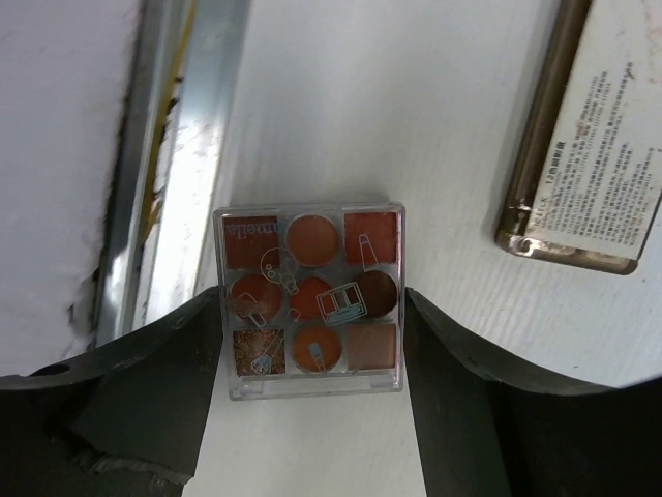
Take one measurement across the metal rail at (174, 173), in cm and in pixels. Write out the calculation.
Actual size: about 3.5 cm
Opposite edges: (118, 163), (214, 181)
Apparent size = sqrt((214 - 118)^2 + (181 - 163)^2) = 98 px
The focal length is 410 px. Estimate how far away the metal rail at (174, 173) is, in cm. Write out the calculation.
Distance = focal length * actual size / apparent size = 410 * 3.5 / 98 = 14.6 cm
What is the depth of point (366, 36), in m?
0.139
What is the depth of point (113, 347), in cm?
9.0
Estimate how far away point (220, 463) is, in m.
0.175
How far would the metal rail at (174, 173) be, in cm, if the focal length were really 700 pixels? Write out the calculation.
Distance = focal length * actual size / apparent size = 700 * 3.5 / 98 = 25.0 cm
